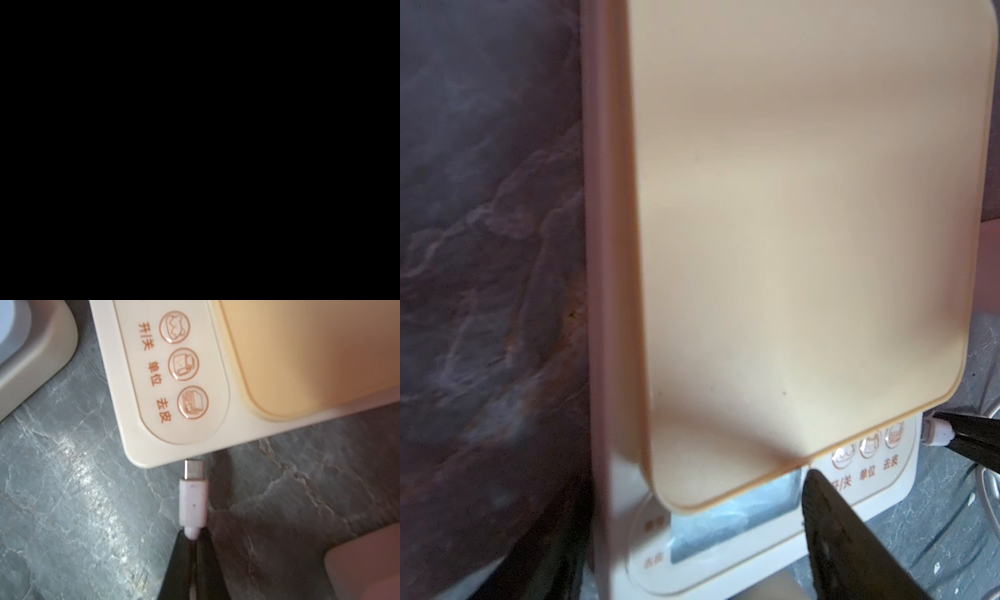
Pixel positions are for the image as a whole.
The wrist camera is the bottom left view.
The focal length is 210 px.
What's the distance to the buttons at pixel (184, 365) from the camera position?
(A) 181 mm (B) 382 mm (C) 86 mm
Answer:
(C)
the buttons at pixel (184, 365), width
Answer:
12 mm.
